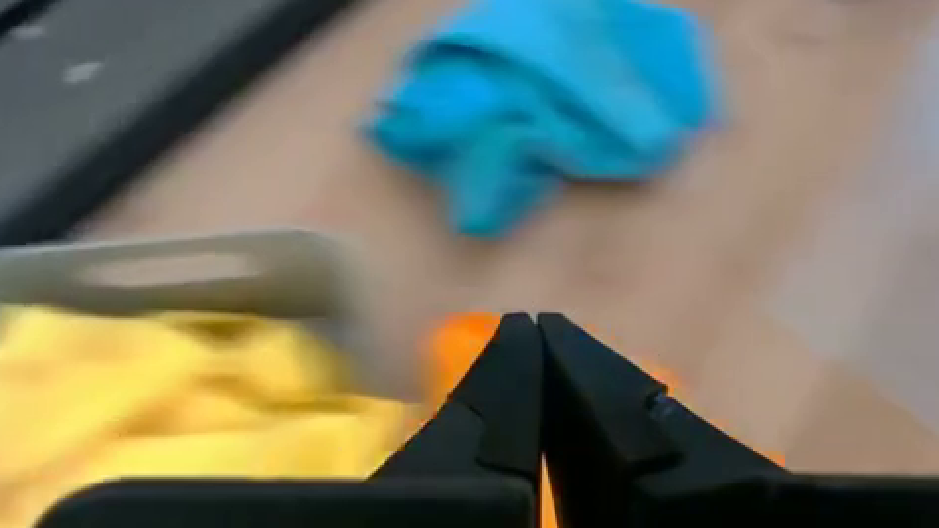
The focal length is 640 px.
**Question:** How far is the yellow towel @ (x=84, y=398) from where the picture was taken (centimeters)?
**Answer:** Approximately 17.3 centimeters.

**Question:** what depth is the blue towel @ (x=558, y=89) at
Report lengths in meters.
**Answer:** Approximately 0.288 meters.

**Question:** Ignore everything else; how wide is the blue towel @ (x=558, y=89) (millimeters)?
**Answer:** Approximately 114 millimeters.

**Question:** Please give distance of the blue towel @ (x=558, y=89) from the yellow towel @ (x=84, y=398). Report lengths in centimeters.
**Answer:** Approximately 21.5 centimeters.

